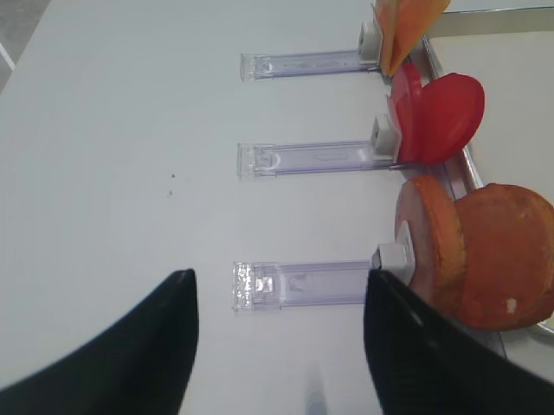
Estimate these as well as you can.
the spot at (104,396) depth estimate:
0.062 metres
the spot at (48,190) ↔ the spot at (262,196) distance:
0.205 metres
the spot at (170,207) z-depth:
0.386 metres
